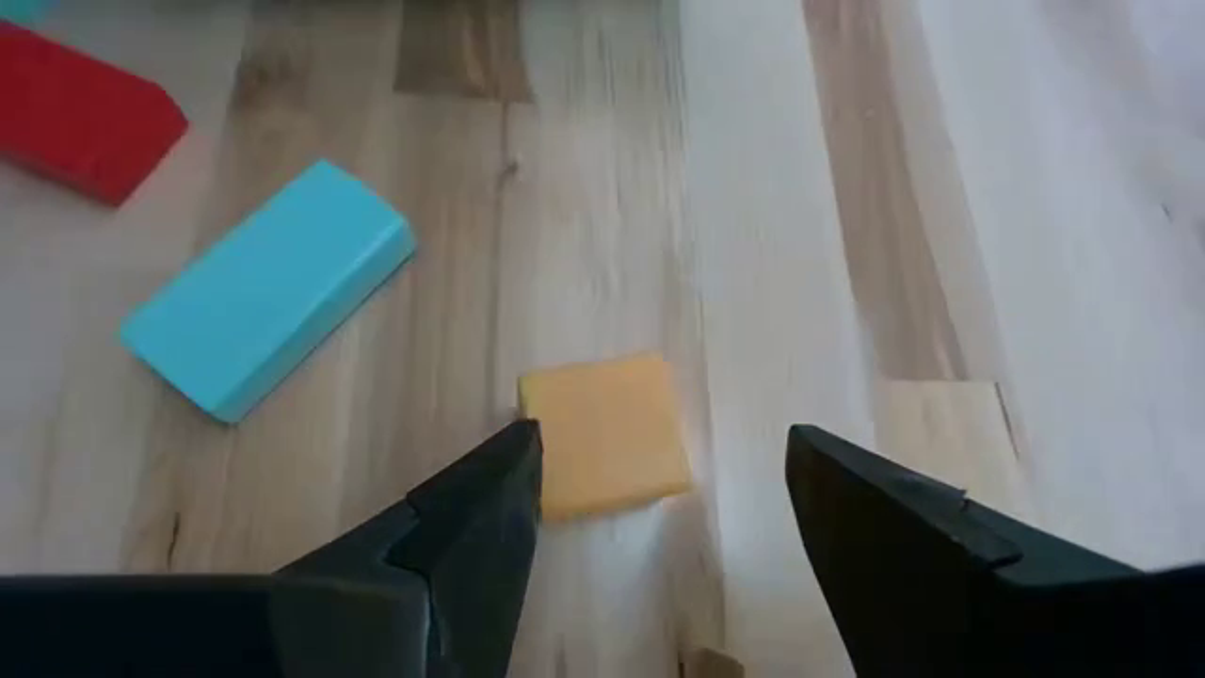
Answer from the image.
Horizontal centring requires the light blue block near 236,321 to move toward the right.
If the robot picked up the light blue block near 236,321, it would carry it to the small pale wooden cube near 599,403 by moving it to the right in the frame.
